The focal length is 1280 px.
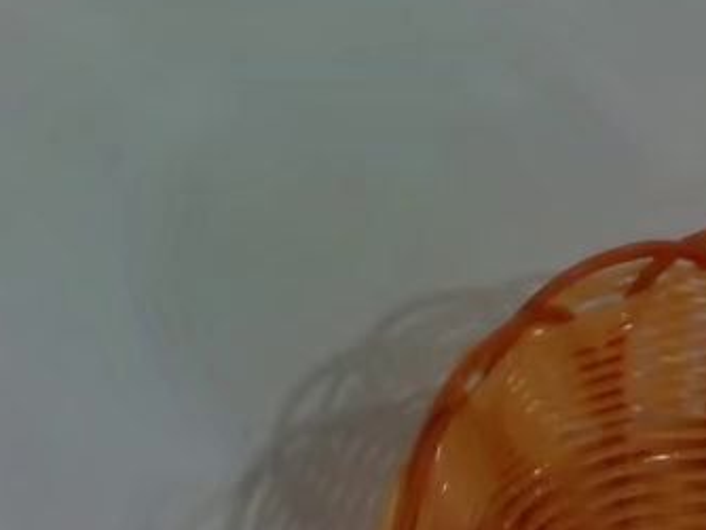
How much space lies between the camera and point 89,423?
0.782 feet

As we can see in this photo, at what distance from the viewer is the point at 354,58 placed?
293mm

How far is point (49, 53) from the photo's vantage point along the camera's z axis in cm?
26.5

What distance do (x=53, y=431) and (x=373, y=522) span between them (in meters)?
0.064

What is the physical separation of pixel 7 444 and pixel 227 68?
0.097 meters

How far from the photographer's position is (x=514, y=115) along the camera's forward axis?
0.994 ft

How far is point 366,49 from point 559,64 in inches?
1.94

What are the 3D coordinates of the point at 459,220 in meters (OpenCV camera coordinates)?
(0.023, -0.010, 0.286)

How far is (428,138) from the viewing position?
0.292 m

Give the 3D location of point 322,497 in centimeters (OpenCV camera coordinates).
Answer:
(-0.6, 4.5, 25.0)

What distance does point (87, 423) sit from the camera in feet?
0.782

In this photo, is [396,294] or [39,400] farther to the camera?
[396,294]

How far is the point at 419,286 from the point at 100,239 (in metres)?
0.069

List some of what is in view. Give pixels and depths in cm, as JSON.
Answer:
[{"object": "yellow basket", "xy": [654, 520], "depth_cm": 25.3}]

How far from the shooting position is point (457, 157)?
11.52 inches

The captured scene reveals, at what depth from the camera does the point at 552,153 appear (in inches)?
11.92

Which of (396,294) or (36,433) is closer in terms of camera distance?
(36,433)
